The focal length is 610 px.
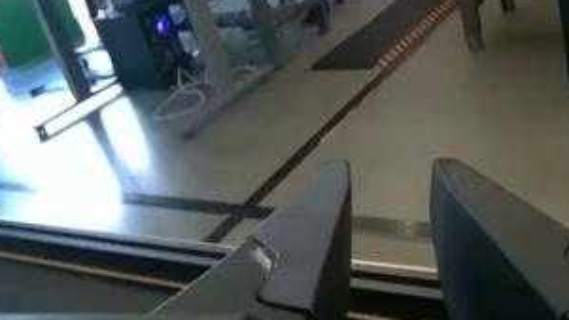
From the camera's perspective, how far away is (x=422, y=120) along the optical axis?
2283 millimetres

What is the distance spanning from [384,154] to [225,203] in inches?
23.32

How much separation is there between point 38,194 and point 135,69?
119.7cm

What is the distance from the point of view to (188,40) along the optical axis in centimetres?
381.9

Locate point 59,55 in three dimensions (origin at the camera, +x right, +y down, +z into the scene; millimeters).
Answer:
(-1323, -623, 3738)

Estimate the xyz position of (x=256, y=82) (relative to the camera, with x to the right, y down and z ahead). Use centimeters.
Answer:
(-14.6, -41.8, 330.1)

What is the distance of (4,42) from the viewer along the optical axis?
15.719 ft

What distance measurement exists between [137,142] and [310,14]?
150.6cm

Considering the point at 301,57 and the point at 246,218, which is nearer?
the point at 246,218

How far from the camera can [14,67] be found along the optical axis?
16.376 ft

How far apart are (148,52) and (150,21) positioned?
7.04 inches

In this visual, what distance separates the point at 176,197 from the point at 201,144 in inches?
17.57

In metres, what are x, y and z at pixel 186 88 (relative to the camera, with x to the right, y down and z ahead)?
(-0.556, -0.419, 3.584)

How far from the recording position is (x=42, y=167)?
3150mm

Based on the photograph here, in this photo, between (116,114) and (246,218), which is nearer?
(246,218)

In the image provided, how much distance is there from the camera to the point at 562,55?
7.815 feet

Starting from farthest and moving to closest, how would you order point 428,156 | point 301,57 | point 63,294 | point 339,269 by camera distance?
point 301,57
point 428,156
point 63,294
point 339,269

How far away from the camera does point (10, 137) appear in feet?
12.220

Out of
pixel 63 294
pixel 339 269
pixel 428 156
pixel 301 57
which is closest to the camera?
pixel 339 269

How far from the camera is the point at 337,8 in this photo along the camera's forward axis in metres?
4.074

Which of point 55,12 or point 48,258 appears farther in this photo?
point 55,12

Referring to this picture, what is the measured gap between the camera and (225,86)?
3.159 m

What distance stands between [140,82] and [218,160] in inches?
58.36
